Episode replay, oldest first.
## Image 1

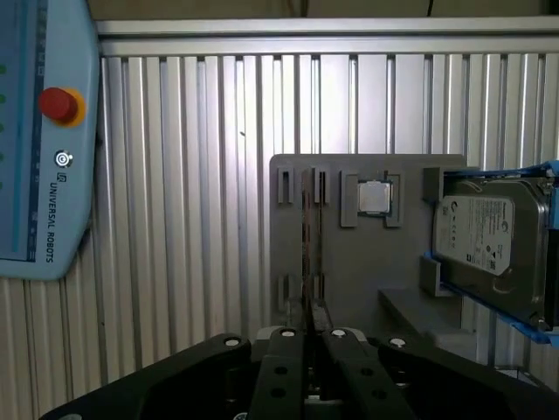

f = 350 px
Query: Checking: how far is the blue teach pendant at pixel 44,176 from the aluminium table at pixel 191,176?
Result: Looks like 140 millimetres.
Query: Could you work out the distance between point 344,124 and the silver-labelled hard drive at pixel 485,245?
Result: Around 176 millimetres.
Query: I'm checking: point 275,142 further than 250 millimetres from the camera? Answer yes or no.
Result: yes
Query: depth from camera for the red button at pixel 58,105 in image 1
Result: About 309 millimetres.
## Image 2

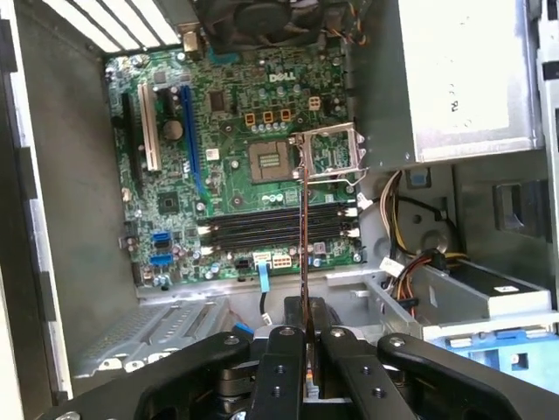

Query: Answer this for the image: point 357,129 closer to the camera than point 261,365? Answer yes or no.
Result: no
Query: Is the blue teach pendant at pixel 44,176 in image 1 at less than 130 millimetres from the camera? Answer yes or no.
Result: no
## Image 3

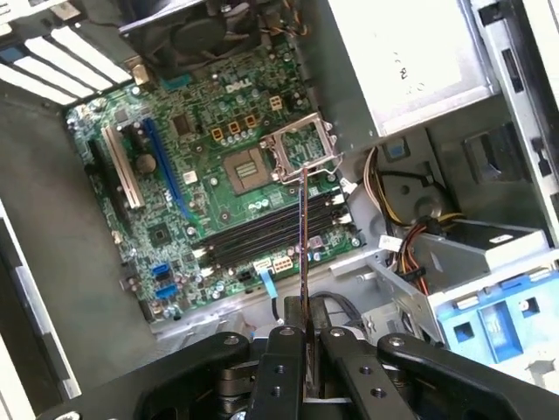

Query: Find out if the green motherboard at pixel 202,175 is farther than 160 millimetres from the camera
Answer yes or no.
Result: yes
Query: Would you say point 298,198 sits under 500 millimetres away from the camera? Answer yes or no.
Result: yes
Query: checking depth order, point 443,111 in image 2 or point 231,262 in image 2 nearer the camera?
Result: I'd say point 443,111 in image 2.
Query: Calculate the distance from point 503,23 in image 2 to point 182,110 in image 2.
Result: roughly 275 millimetres
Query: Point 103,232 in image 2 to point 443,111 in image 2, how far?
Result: It comes to 301 millimetres.
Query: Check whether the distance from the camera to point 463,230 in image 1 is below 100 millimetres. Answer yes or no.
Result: no
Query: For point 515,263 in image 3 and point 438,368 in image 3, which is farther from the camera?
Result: Point 515,263 in image 3 is deeper.
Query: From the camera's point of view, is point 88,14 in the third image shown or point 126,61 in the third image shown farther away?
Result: Point 126,61 in the third image shown, it's more distant.
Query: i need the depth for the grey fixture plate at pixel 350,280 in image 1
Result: Its depth is about 367 millimetres.
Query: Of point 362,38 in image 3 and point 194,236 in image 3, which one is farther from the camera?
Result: Looks like point 194,236 in image 3.
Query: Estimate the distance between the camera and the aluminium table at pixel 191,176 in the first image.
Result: Its depth is about 366 millimetres.
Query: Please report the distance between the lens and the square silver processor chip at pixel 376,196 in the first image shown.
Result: I'd say 351 millimetres.
